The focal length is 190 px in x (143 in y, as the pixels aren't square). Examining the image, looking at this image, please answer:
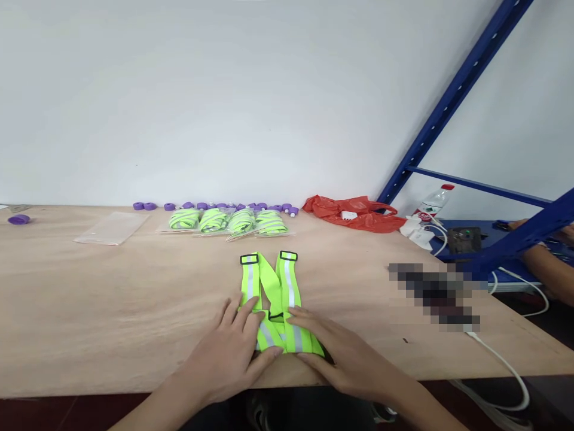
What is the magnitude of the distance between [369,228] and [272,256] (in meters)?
0.399

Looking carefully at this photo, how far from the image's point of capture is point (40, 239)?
377 millimetres

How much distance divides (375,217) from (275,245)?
412 millimetres

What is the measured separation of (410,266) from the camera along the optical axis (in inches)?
19.67

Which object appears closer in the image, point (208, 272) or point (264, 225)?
point (208, 272)

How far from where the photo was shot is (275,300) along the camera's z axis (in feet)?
1.181

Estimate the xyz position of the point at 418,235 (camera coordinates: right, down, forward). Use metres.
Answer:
(0.408, 0.086, 0.692)

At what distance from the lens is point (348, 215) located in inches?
29.17

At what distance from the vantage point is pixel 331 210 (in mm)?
732

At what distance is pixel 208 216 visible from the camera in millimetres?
565

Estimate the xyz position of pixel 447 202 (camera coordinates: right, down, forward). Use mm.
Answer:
(592, -65, 844)

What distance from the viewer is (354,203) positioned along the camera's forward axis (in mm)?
810

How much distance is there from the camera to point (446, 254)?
0.644 metres

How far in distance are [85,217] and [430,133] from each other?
3.816 ft

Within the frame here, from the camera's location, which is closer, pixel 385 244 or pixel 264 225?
pixel 264 225

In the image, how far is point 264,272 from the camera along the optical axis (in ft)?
1.362

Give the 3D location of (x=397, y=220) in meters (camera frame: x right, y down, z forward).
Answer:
(0.382, 0.023, 0.755)

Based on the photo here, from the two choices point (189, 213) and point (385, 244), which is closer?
point (189, 213)

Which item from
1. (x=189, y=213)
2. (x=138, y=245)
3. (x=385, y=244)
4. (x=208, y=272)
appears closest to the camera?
(x=208, y=272)

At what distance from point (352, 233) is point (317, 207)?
0.544ft

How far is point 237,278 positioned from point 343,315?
0.729 feet

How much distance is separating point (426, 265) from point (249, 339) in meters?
0.527

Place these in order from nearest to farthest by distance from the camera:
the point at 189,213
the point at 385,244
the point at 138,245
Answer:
the point at 138,245 < the point at 189,213 < the point at 385,244
